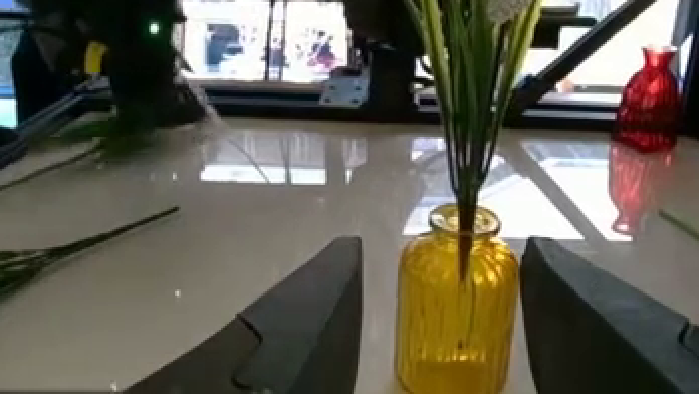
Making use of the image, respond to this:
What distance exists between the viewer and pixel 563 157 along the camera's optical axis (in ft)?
2.332

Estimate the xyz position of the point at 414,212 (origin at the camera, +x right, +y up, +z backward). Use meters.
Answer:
(0.059, -0.013, -0.582)

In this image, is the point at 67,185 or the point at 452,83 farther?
the point at 67,185

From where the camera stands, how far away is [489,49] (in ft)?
0.860

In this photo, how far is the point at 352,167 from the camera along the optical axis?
672 mm

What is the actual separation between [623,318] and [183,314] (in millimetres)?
389

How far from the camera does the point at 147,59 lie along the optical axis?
0.573 meters

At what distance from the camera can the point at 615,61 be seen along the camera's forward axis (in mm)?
778

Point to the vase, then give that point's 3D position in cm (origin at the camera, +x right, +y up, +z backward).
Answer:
(456, 326), at (5.4, -6.4, -32.7)

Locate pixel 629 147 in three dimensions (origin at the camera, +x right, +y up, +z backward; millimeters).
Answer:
(329, 58, -743)

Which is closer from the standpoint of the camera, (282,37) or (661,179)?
(661,179)

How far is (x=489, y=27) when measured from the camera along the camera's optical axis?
258 millimetres

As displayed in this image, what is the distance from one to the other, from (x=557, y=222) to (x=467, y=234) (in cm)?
27.1

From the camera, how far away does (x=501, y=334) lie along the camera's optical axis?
336 millimetres

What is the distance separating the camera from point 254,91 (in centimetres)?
87.2

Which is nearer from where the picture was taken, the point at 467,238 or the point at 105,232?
the point at 467,238

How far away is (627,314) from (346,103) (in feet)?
2.493

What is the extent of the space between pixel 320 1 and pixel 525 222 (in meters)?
0.730
